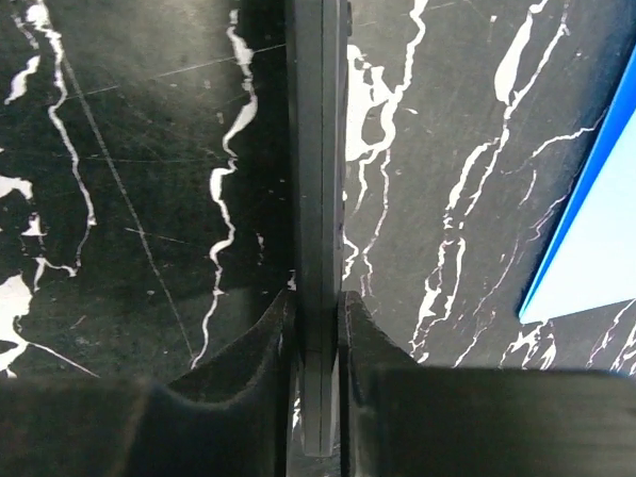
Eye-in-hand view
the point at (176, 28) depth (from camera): 11 cm
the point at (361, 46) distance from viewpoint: 13 cm
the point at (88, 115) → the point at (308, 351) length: 8 cm
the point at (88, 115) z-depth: 11 cm
